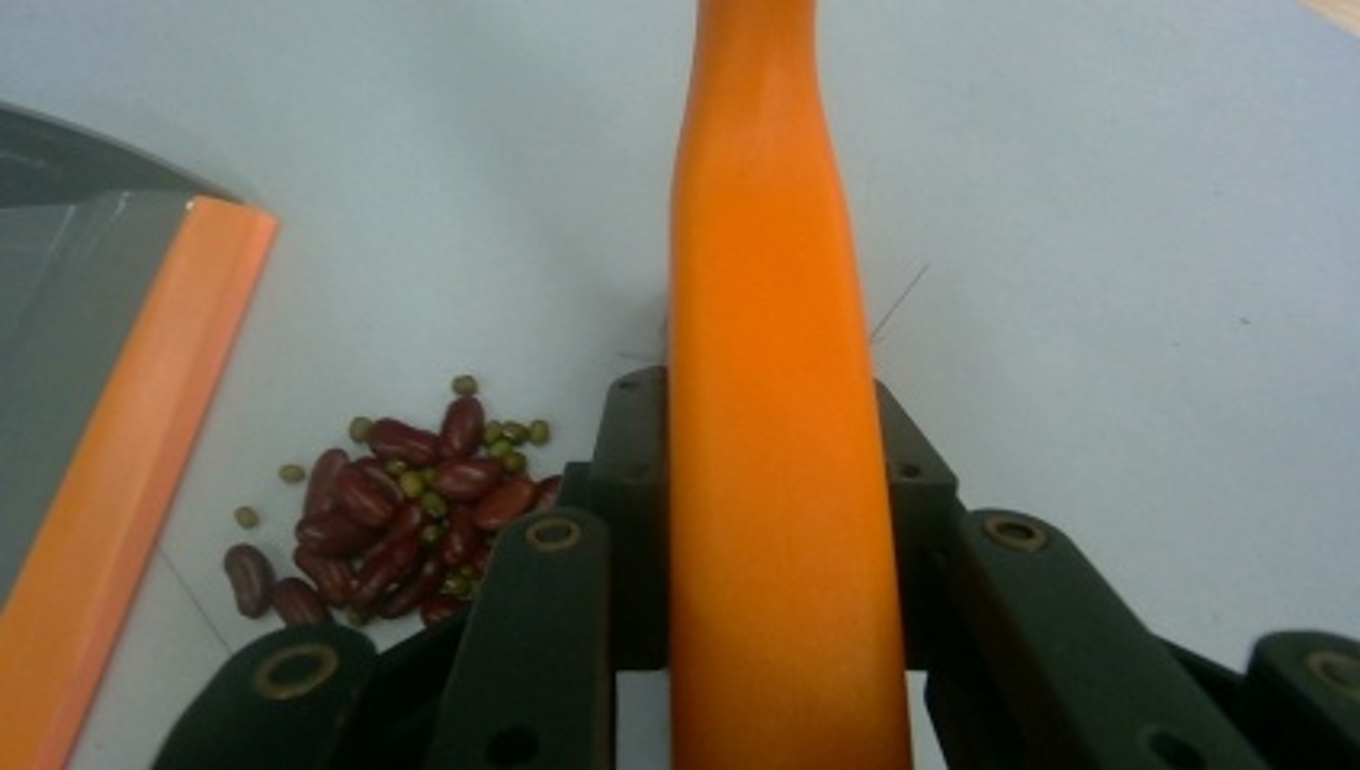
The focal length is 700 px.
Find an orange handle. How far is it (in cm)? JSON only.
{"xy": [787, 627], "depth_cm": 6.7}
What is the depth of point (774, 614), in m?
0.068
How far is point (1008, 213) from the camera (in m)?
0.166
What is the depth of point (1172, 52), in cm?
18.5
